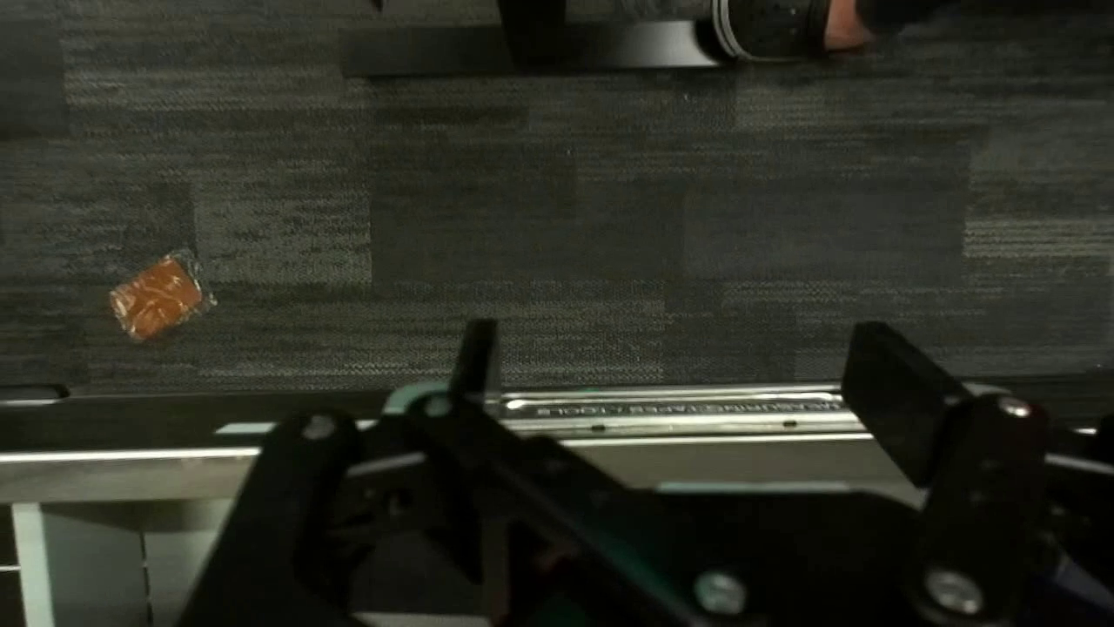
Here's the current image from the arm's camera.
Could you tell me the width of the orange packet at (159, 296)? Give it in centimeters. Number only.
11.9

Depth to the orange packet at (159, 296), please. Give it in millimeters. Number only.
1197

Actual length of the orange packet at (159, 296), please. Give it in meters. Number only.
0.176

